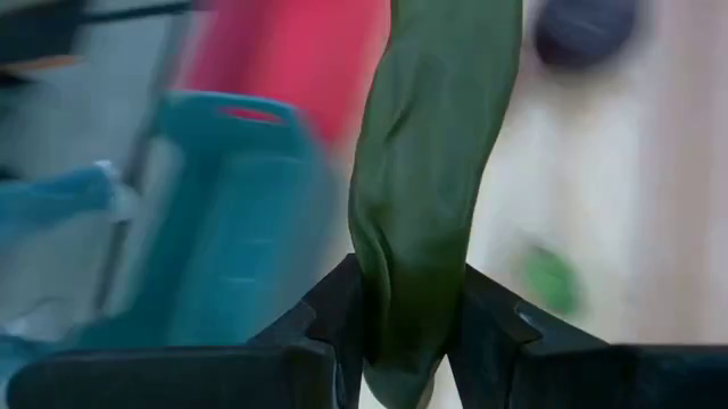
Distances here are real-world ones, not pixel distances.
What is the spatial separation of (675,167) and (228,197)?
31.4cm

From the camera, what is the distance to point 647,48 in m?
0.230

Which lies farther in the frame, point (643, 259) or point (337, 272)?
point (643, 259)

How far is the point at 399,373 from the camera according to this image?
88 millimetres

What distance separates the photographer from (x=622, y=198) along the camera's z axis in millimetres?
216

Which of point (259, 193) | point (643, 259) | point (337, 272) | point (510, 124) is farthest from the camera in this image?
point (259, 193)

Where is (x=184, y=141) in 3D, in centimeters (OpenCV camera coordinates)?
(-13.8, -5.1, 27.7)

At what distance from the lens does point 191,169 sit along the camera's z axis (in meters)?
0.287

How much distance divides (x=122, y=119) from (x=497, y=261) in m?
2.010

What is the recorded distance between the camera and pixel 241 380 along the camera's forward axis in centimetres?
3.6

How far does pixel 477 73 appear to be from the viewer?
7.6cm

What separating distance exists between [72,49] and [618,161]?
8.904 feet

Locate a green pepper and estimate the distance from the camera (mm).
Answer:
[432,194], 78 mm

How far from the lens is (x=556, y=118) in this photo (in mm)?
241

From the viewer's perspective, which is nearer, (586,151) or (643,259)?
(643,259)

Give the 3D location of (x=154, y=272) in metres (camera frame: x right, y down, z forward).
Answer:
(-0.162, 0.048, 0.277)

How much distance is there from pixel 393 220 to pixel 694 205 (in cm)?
21.5

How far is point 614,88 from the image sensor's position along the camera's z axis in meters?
0.232
